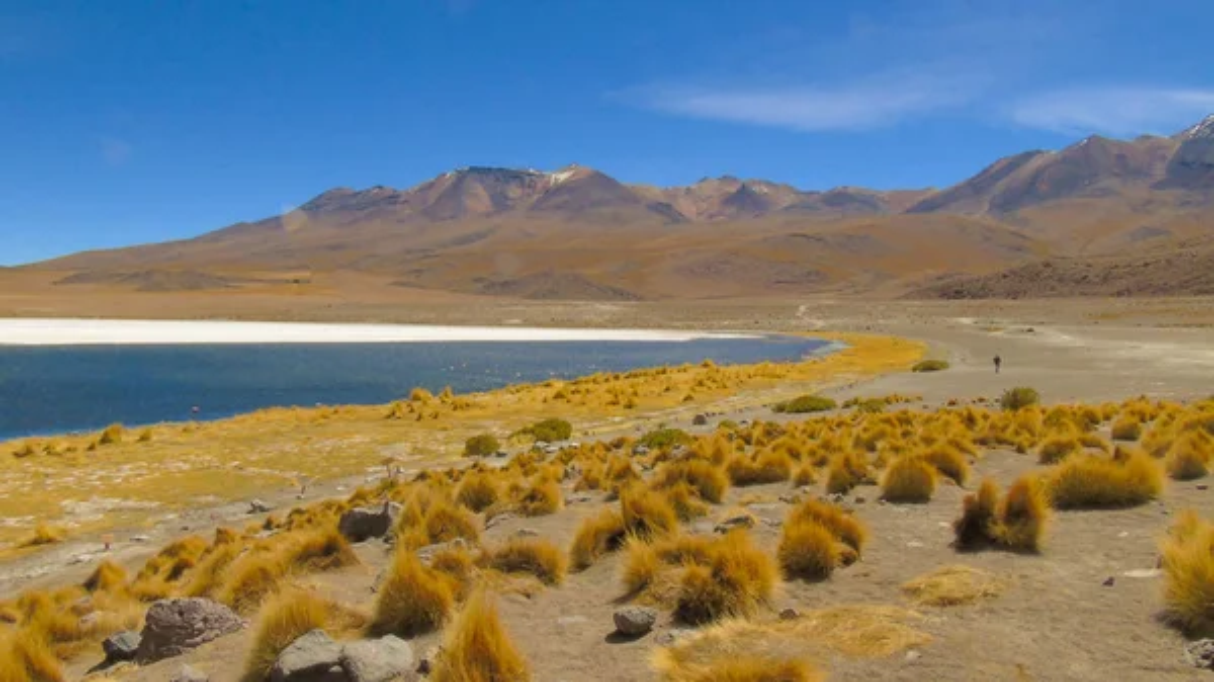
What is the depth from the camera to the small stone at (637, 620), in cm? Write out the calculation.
Opposite edges: (613, 622), (656, 622)
Actual size across the view ≈ 28.5 cm
Size in the image = 656 - 613 = 43 px
Focal length ≈ 880 px
Depth = focal length · actual size / size in the image = 880 · 28.5 / 43 = 583.3 cm
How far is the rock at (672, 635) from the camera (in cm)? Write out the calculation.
Opposite edges: (654, 639), (691, 632)
Actual size across the view ≈ 23.1 cm
Size in the image = √((691 - 654)² + (639 - 632)²) = 38 px
Depth = focal length · actual size / size in the image = 880 · 23.1 / 38 = 534.9 cm
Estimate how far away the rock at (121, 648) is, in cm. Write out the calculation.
Opposite edges: (101, 643), (140, 643)
Actual size across the view ≈ 28.4 cm
Size in the image = 140 - 101 = 39 px
Depth = focal length · actual size / size in the image = 880 · 28.4 / 39 = 640.8 cm
